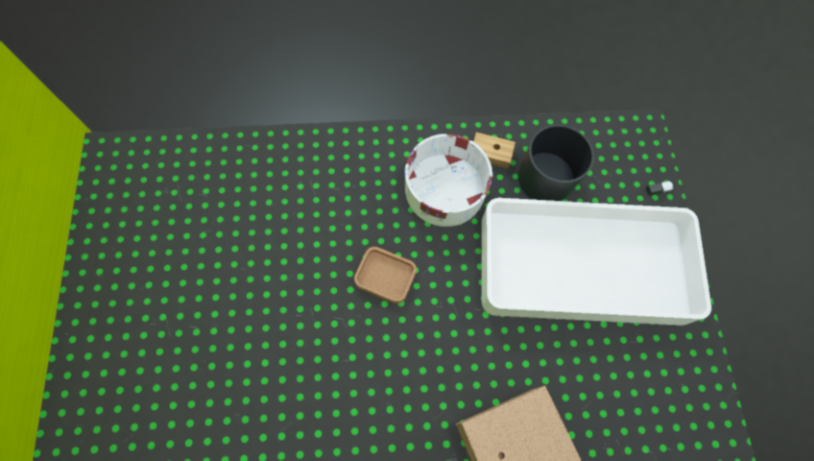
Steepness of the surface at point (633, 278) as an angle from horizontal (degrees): 0
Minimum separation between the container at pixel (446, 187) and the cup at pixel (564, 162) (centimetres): 5
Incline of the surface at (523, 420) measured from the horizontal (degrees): 0
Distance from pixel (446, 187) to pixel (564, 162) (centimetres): 19
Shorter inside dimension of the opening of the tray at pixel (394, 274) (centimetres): 6
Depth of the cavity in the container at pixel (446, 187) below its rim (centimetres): 6
